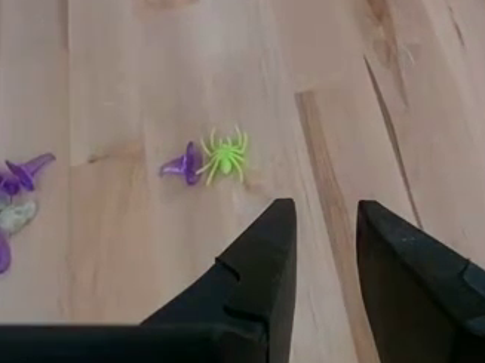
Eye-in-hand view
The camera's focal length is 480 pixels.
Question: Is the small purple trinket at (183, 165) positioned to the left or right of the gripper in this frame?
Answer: left

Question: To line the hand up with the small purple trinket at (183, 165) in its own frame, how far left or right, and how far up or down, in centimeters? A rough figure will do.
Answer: 7 centimeters left, then 5 centimeters down

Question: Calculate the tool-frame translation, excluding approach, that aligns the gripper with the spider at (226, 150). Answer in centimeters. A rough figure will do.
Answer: 5 centimeters left, then 4 centimeters down

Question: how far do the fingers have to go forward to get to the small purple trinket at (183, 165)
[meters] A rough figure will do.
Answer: 0.14 meters

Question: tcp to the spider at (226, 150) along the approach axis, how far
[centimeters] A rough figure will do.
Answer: 15 centimeters

